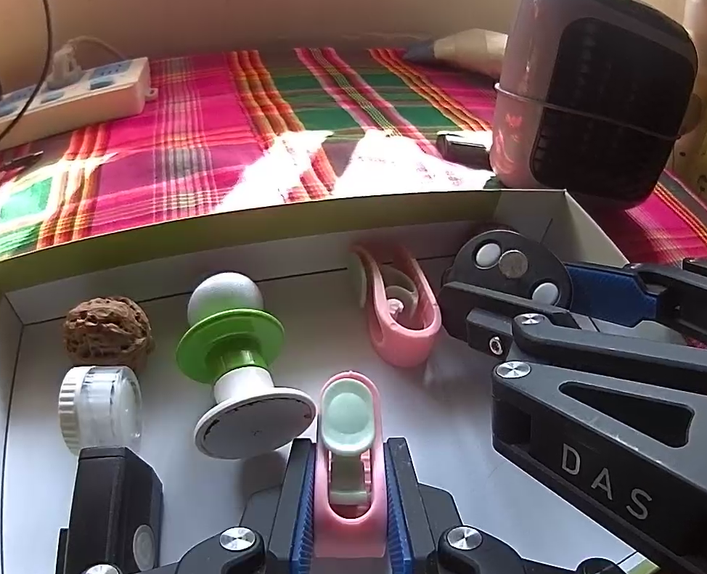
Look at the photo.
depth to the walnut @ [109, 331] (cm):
12
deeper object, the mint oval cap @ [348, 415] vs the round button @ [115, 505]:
mint oval cap
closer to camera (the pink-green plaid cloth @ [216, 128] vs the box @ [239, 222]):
box
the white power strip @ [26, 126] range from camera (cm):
25
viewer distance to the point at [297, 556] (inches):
3
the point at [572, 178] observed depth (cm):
22
